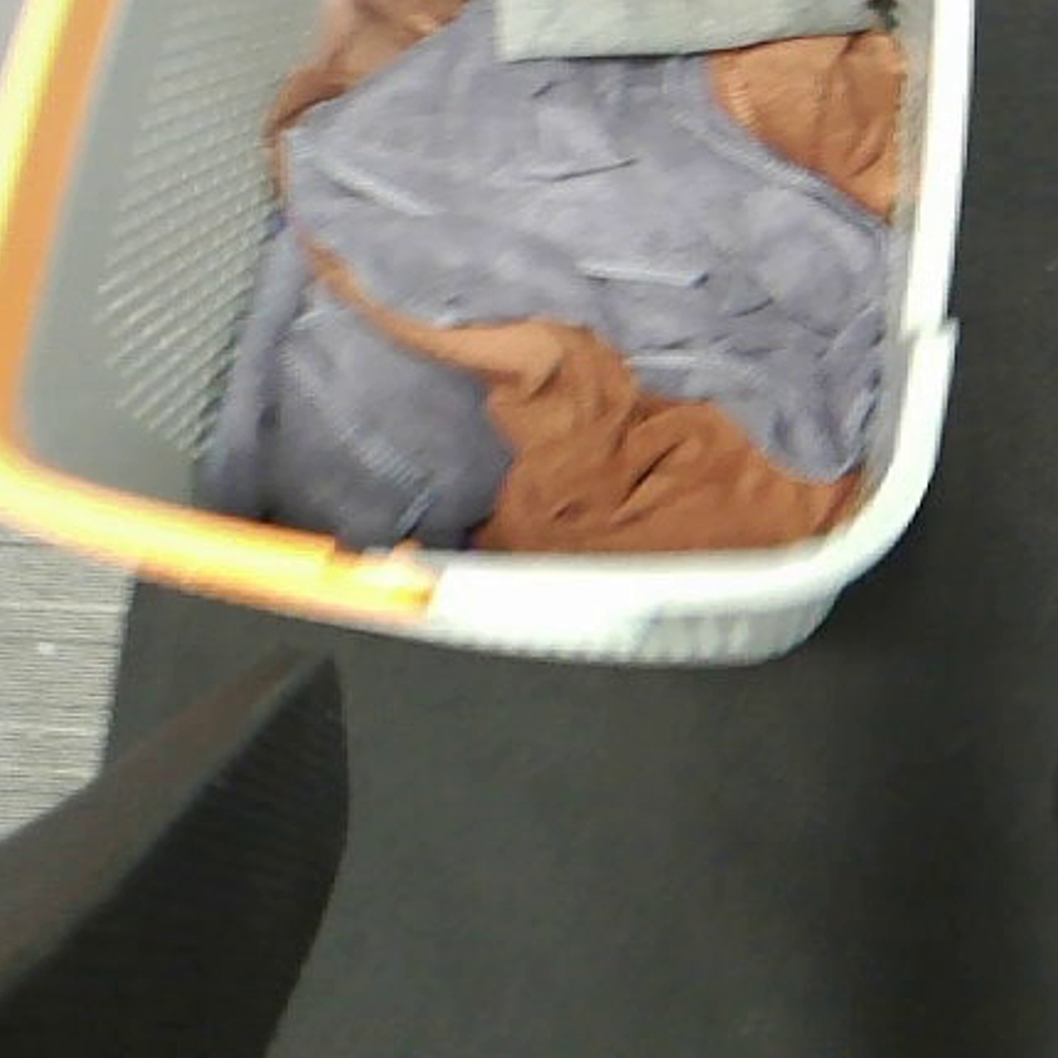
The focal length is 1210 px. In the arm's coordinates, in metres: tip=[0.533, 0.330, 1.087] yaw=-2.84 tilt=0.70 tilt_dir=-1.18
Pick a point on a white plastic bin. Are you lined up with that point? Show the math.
White plastic bin: at (104, 264)
Where the gripper would land if it went straight down: (745, 813)
Offset right in the image ≈ -0.198 m
Offset up in the image ≈ 0.158 m
Image right, in the arm's axes = (cos(yaw), sin(yaw)) = (cos(-2.84), sin(-2.84)) = (-0.955, -0.297)
Image up, in the arm's axes = (-sin(yaw), cos(yaw)) = (0.297, -0.955)
Move = offset right · image right + offset up · image up = -0.198 · (-0.955, -0.297) + 0.158 · (0.297, -0.955) = (0.236, -0.092) m
New position = tip + move = (0.533, 0.330) + (0.236, -0.092) = (0.769, 0.238) m
Distance to move = √(0.236² + (-0.092)²) = 0.253 m
Lined up (within 0.02 m)? 0.253 ≥ 0.02, so no
